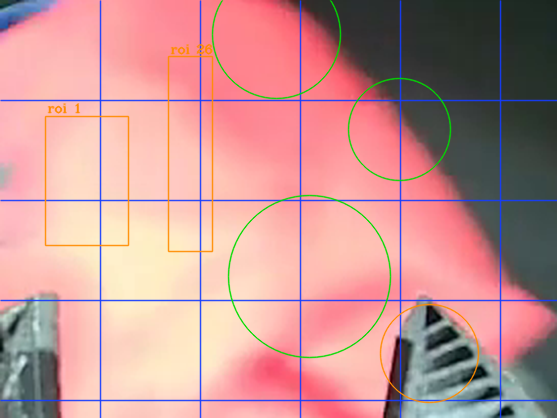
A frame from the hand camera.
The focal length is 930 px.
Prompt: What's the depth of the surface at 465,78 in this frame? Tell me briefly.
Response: It's about 15 inches away.

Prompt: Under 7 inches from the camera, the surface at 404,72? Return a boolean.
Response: False

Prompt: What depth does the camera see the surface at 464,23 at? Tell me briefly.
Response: The surface at 464,23 sits about 15 inches away.

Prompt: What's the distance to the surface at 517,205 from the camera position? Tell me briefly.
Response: Estimated at 14 inches.

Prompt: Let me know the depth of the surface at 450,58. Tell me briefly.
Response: I'd say 15 inches.

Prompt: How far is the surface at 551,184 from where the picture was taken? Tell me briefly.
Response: 15 inches or so.

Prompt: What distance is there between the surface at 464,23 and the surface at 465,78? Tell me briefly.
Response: Roughly 1 inch in a straight line.

